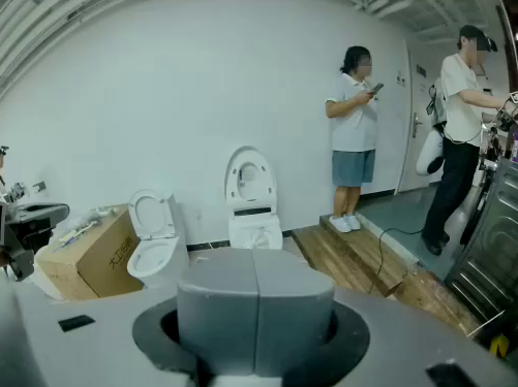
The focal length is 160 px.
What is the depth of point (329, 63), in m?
1.065
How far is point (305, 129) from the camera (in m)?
1.299
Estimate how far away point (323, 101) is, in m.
1.212
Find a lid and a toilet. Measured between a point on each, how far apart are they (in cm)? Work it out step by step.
Lid: at (148, 205), depth ≈ 112.4 cm
Toilet: at (249, 186), depth ≈ 132.2 cm
Gap in the image plane ≈ 83.0 cm
Depth gap = 132.2 − 112.4 = 19.8 cm
Straight-line distance = √(gap in the image plane² + depth gap²) = √(83.0² + 19.8²) = 85.3 cm
